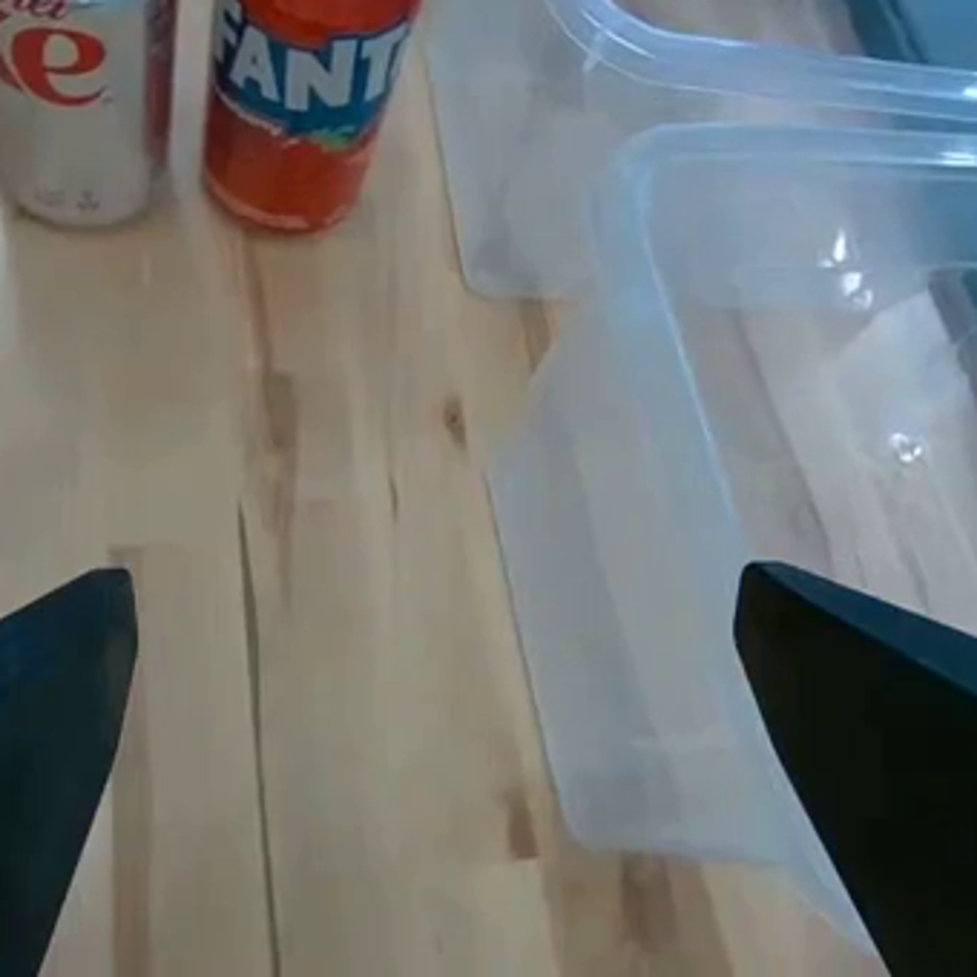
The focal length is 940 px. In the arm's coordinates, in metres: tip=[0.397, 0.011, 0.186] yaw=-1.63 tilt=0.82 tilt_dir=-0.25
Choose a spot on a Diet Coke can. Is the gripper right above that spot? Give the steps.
Diet Coke can: pixel (70, 61)
Going straight down, the gripper lands at: (278, 794)
Offset right in the picture ≈ -0.080 m
Offset up in the picture ≈ 0.195 m
Picture right, in the arm's axes = (cos(yaw), sin(yaw)) = (cos(-1.63), sin(-1.63)) = (-0.059, -0.998)
Picture up, in the arm's axes = (-sin(yaw), cos(yaw)) = (0.998, -0.059)
Move = offset right × picture right + offset up × picture up = -0.080 × (-0.059, -0.998) + 0.195 × (0.998, -0.059) = (0.199, 0.068) m
Target = tip + move = (0.397, 0.011) + (0.199, 0.068) = (0.596, 0.079) m
Distance to move = √(0.199² + 0.068²) = 0.210 m
Lined up (within 0.02 m)? 0.210 ≥ 0.02, so no
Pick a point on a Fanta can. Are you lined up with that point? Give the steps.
Fanta can: pixel (306, 76)
Going straight down, the gripper lands at: (278, 794)
Offset right in the picture ≈ -0.010 m (measured parallel to the ground, though from here the point appears right of the landing spot)
Offset up in the picture ≈ 0.203 m
Picture right, in the arm's axes = (cos(yaw), sin(yaw)) = (cos(-1.63), sin(-1.63)) = (-0.059, -0.998)
Picture up, in the arm's axes = (-sin(yaw), cos(yaw)) = (0.998, -0.059)
Move = offset right × picture right + offset up × picture up = -0.010 × (-0.059, -0.998) + 0.203 × (0.998, -0.059) = (0.203, -0.002) m
Target = tip + move = (0.397, 0.011) + (0.203, -0.002) = (0.600, 0.009) m
Distance to move = √(0.203² + (-0.002)²) = 0.203 m
Lined up (within 0.02 m)? 0.203 ≥ 0.02, so no
